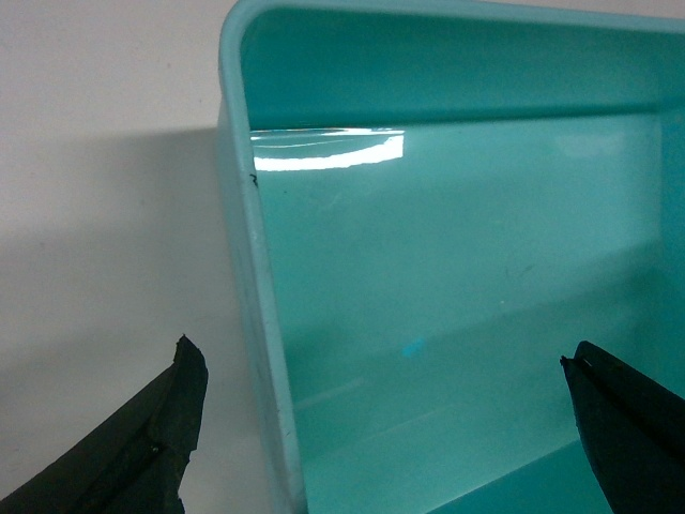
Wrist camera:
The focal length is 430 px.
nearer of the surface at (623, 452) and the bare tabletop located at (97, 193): The surface at (623, 452)
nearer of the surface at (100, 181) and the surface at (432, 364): The surface at (100, 181)
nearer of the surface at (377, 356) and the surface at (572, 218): The surface at (377, 356)
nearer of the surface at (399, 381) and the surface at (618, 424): The surface at (618, 424)
